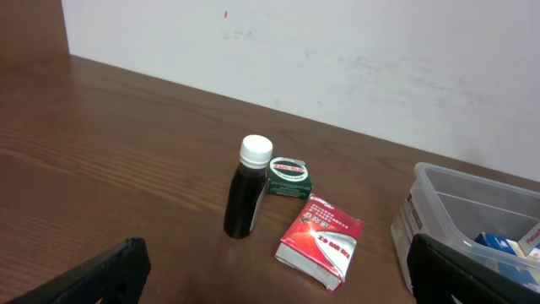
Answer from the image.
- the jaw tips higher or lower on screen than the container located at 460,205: Lower.
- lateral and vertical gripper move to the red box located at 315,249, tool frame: 4.3 centimetres to the right / 13.1 centimetres down.
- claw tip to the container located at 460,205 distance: 32.1 centimetres.
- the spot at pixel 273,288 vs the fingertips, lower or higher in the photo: Lower.
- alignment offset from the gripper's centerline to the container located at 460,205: 22.4 centimetres to the right / 12.7 centimetres down.
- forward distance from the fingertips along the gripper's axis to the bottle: 15.3 centimetres.
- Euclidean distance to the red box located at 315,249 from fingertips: 18.9 centimetres.
